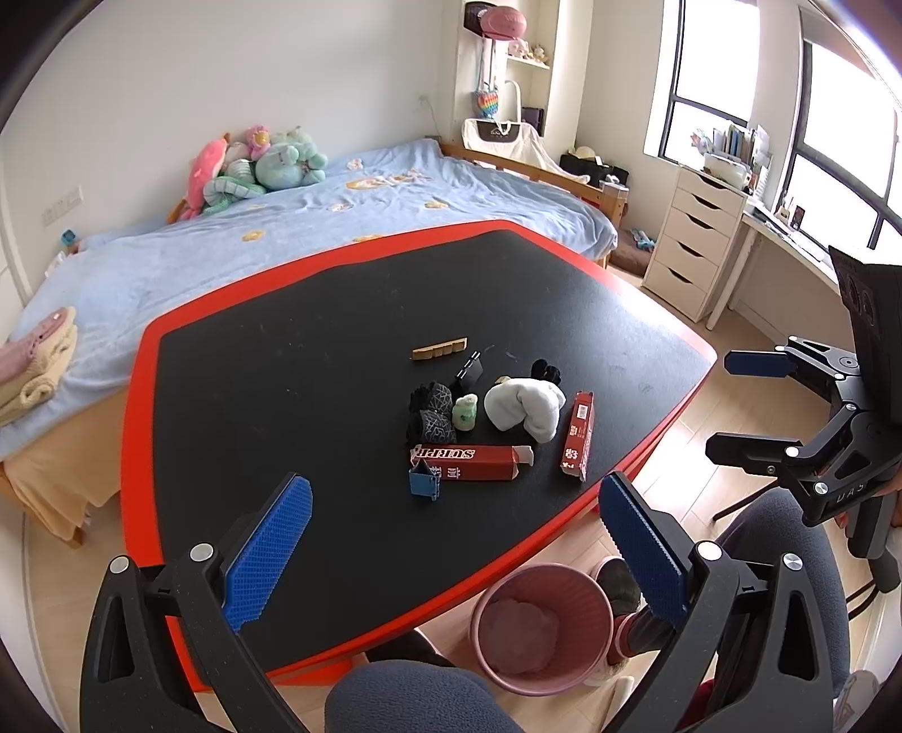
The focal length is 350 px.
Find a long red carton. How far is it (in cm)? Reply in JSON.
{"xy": [458, 462], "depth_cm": 25.3}
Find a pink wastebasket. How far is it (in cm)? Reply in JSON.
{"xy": [552, 586], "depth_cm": 48.7}
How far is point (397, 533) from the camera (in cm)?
22.5
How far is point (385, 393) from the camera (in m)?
0.32
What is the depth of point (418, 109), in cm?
134.5
